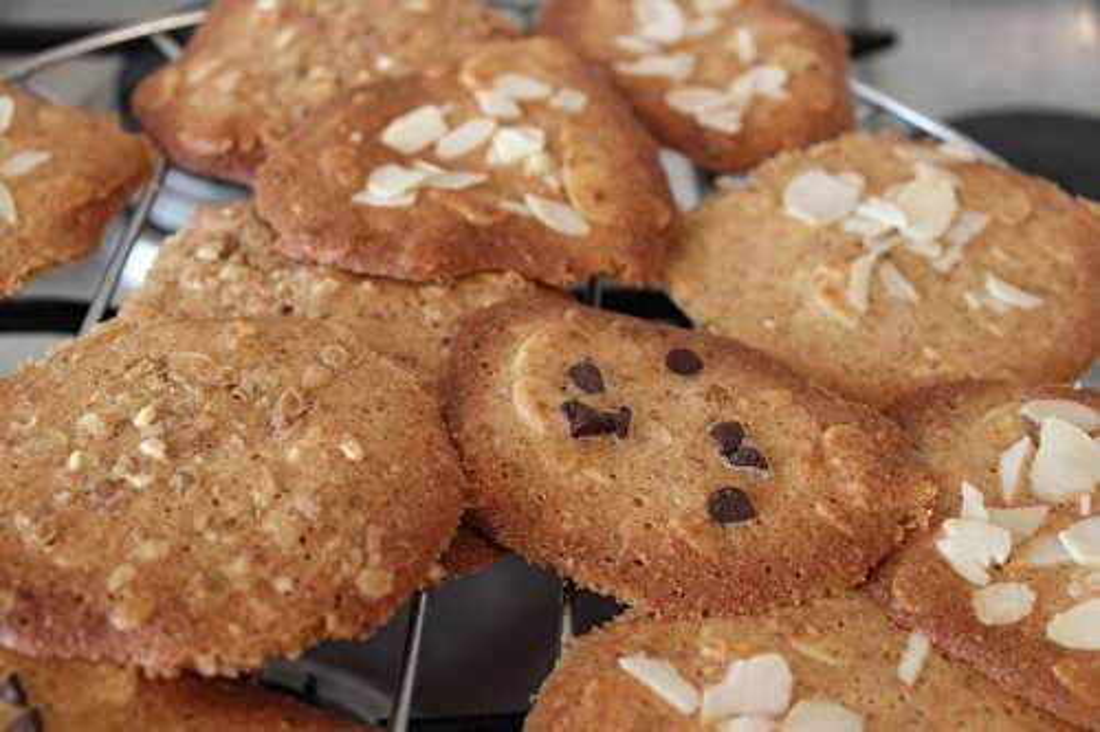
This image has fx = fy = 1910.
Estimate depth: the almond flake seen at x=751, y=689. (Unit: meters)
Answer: 0.296 m
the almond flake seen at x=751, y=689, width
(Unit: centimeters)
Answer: 0.9 cm
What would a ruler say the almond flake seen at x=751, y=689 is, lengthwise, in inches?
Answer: 0.6 in
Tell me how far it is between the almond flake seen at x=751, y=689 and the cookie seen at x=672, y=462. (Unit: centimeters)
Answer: 4.3 cm
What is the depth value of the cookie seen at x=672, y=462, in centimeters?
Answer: 32.1 cm
